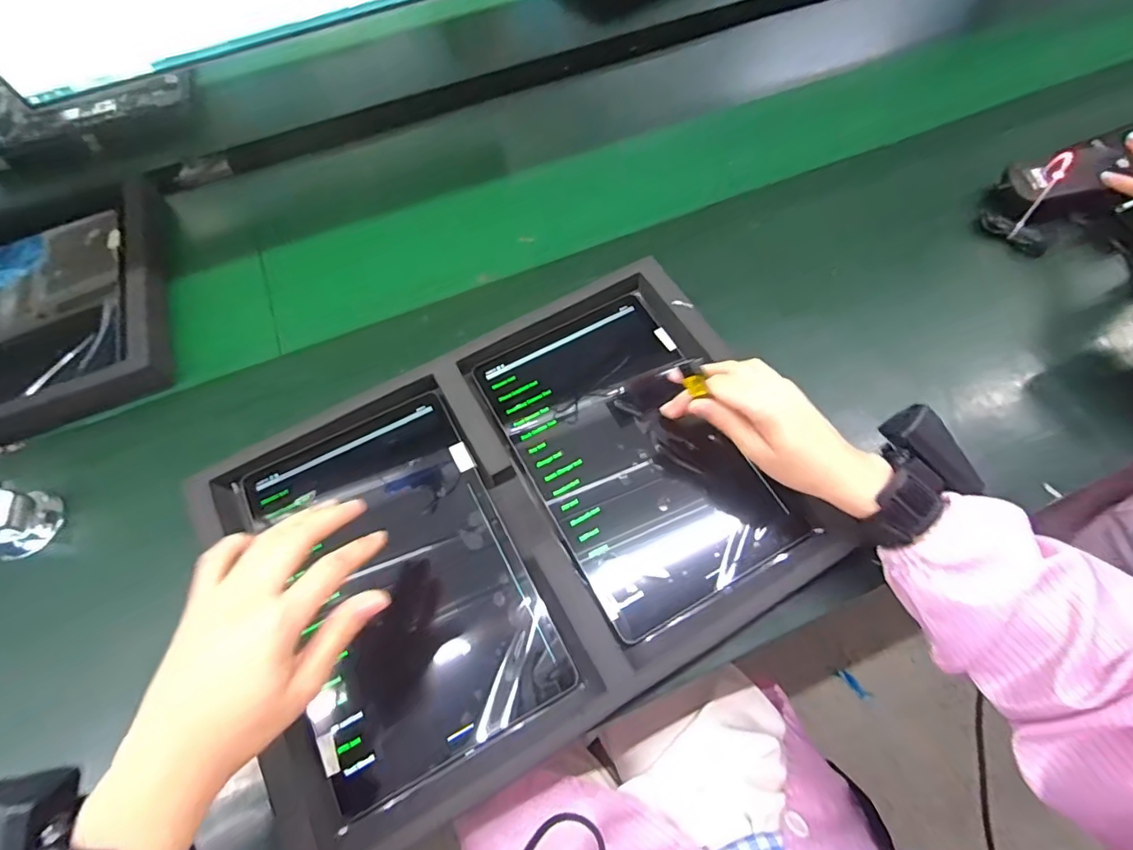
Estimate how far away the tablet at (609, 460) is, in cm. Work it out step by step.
Edges: (558, 327), (719, 590)
Actual size ~ 25.1 cm
Apparent size = sqrt((719 - 558)**2 + (590 - 327)**2) = 308 px
Focal length ~ 540 px
Depth = focal length * actual size / apparent size = 540 * 25.1 / 308 = 44.0 cm
